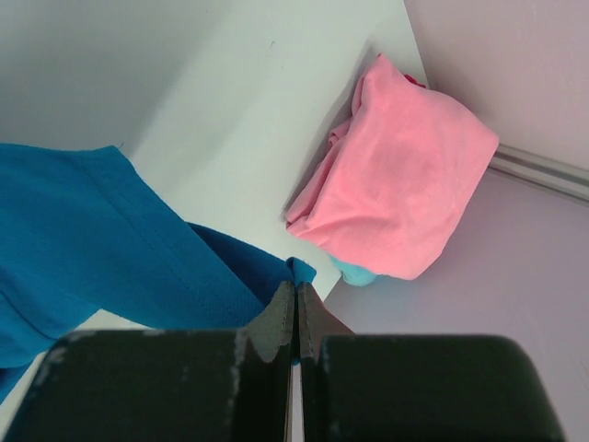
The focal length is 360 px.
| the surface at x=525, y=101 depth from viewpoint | 36.1 cm |
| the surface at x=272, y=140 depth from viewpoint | 30.7 cm |
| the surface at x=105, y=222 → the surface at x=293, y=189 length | 21.1 cm |
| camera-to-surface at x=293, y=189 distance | 35.2 cm |
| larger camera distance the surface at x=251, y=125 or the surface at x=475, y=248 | The surface at x=475, y=248 |
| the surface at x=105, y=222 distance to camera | 15.9 cm |
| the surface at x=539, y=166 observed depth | 42.2 cm |
